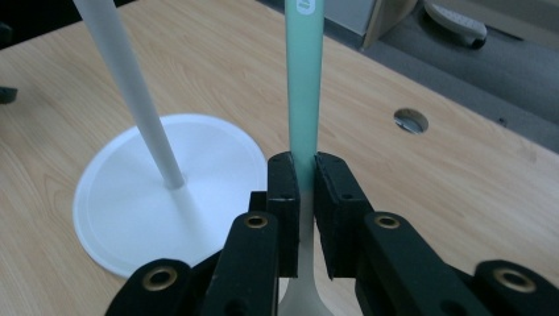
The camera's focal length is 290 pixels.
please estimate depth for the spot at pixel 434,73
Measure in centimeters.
146.7
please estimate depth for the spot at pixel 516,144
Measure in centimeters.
39.3
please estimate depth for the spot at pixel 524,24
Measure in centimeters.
106.0
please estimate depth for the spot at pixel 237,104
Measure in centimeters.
40.9
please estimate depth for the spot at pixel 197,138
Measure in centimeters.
35.6
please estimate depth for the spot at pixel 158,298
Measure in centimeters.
5.0
